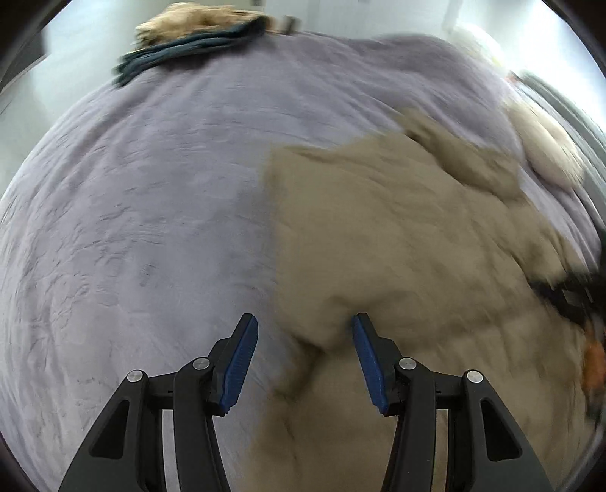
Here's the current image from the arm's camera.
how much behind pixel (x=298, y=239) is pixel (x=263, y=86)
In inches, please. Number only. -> 7.1
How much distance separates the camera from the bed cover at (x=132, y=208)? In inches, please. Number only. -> 6.8
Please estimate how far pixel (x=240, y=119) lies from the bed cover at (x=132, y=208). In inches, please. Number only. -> 7.1
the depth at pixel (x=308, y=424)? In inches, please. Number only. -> 4.3
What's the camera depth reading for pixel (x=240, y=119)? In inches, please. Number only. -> 10.3
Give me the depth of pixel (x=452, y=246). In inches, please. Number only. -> 6.4
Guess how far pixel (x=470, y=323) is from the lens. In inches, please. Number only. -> 5.5
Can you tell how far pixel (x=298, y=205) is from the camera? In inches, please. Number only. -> 6.1
